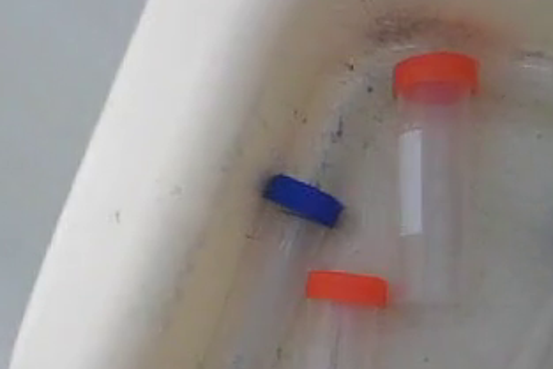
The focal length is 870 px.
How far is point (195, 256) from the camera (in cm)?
37.3
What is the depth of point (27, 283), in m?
0.48
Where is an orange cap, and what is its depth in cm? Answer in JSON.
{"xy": [352, 288], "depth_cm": 38.5}
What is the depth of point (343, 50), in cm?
39.6
